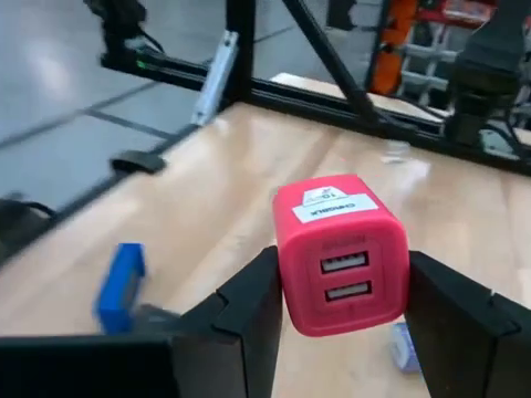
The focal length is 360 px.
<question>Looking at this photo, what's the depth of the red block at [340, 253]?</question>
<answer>10 cm</answer>
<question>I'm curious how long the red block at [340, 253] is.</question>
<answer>5 cm</answer>
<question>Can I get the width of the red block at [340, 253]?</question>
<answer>4 cm</answer>
